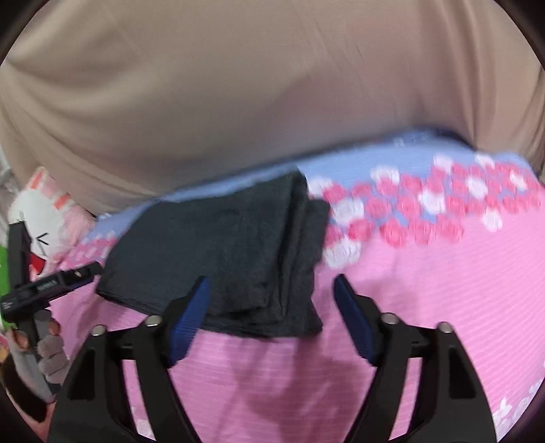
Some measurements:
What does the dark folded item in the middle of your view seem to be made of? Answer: It seems to be made of soft fabric.
is the surface at (298, 96) closer than 50 cm to the camera Answer: Yes
Need depth of the surface at (222, 219) from the camera. Tell me briefly. Answer: The surface at (222, 219) sits 22.6 cm from the camera.
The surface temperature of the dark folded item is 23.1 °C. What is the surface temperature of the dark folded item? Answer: 23.1 °C
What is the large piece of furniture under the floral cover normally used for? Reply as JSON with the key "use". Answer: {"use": "sleeping or resting"}
Tell me how far into the scene the spot seen at (225, 252) sits, measured from the camera. Use a full sentence. Answer: From the look of it, the spot seen at (225, 252) is 18.5 cm from the camera.
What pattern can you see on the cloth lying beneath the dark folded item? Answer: Rose flowers
What is the Euclidean distance between the spot seen at (225, 252) and the surface at (268, 260)? Use a full sentence. Answer: The vector from the spot seen at (225, 252) to the surface at (268, 260) has a length of 5.0 cm.
